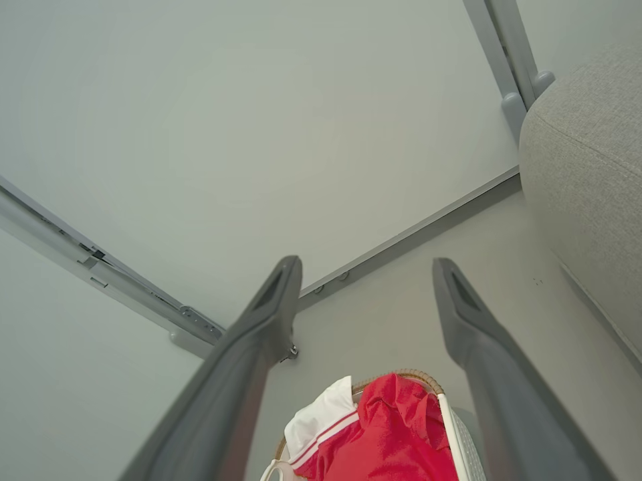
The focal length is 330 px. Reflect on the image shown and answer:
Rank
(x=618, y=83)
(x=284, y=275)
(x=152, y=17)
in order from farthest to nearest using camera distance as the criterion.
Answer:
(x=152, y=17) > (x=618, y=83) > (x=284, y=275)

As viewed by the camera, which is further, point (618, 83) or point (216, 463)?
point (618, 83)

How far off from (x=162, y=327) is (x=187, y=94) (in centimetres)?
55.2

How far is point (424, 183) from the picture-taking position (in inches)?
28.64

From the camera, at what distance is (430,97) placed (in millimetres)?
625

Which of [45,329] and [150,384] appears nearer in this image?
[45,329]

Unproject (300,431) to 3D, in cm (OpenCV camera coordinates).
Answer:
(-3.1, 30.1, 52.1)

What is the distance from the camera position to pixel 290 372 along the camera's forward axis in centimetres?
85.4

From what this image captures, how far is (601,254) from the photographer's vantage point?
281 millimetres

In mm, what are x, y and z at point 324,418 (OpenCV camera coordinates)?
(5, 267, 492)

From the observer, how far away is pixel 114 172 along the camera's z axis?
739 millimetres

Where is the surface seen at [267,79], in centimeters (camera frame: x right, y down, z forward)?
(-9.8, -29.8, 62.2)

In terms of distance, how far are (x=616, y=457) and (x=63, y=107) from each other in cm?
102.2

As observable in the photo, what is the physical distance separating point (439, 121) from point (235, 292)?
68.3 centimetres

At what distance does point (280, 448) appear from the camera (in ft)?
1.691

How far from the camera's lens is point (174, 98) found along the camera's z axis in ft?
2.102

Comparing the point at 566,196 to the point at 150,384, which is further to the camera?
the point at 150,384

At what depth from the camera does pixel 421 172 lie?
714 mm

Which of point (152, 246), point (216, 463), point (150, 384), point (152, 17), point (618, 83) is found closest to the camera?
point (216, 463)

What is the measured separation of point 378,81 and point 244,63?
24.8 centimetres

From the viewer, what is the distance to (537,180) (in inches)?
14.71

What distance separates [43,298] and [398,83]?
80.2cm

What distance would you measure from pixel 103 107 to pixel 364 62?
49.4cm
